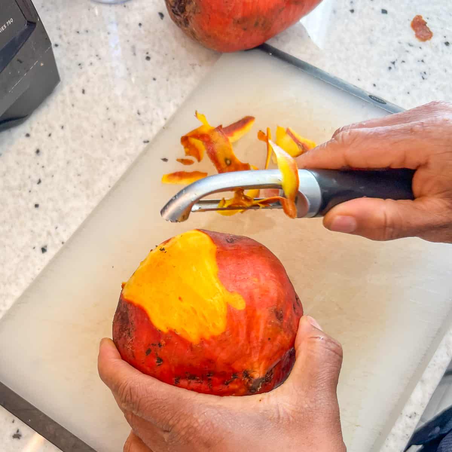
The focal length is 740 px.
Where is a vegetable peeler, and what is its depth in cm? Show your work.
Position in the image: (308, 192)
Endpoints: (167, 203), (411, 181)
Span in pixels = √((411 - 167)² + (203 - 181)²) = 245 px
True span ≈ 14.0 cm
Distance from the camera = focal length · true span / span in pixels = 740 · 14.0 / 245 = 42.3 cm
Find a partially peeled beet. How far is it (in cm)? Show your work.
Position in the image: (209, 315)
Endpoints: (119, 300), (296, 330)
Span in pixels = √((296 - 119)² + (330 - 300)²) = 180 px
True span ≈ 10.1 cm
Distance from the camera = focal length · true span / span in pixels = 740 · 10.1 / 180 = 41.5 cm
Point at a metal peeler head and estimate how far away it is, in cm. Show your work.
Position in the image: (229, 184)
Endpoints: (161, 210), (309, 177)
Span in pixels = √((309 - 161)² + (210 - 177)²) = 152 px
True span ≈ 8.2 cm
Distance from the camera = focal length · true span / span in pixels = 740 · 8.2 / 152 = 39.9 cm
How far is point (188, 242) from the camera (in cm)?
44.0
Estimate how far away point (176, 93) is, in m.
0.573
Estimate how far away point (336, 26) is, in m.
0.616
